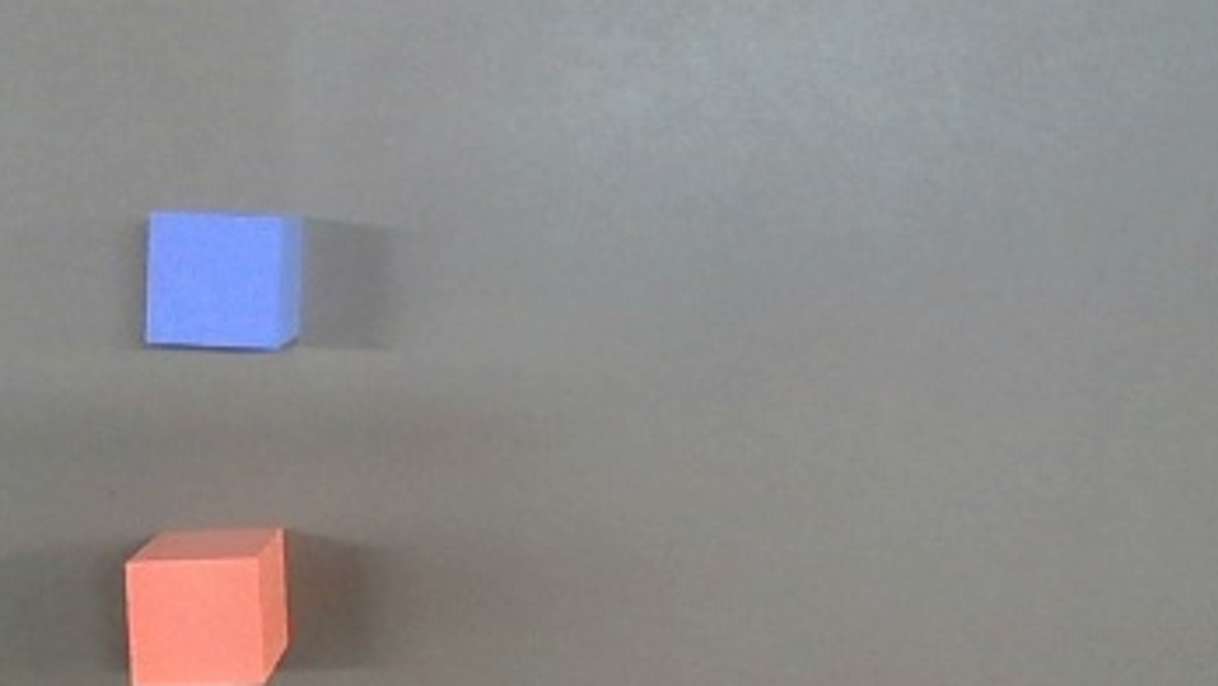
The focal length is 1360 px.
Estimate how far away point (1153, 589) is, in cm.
68.4
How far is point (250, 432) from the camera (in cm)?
68.1
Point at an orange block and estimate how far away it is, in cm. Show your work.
Position in the image: (204, 589)
Edges: (127, 611), (284, 606)
Apparent span = sqrt((284 - 127)^2 + (611 - 606)^2) = 157 px
Physical span: about 7.2 cm
Depth = focal length * physical span / apparent span = 1360 * 7.2 / 157 = 62.4 cm
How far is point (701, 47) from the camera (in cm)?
66.8
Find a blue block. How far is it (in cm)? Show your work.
Position in the image: (218, 267)
Edges: (148, 281), (299, 281)
Apparent span = 299 - 148 = 151 px
Physical span: about 6.8 cm
Depth = focal length * physical span / apparent span = 1360 * 6.8 / 151 = 61.2 cm
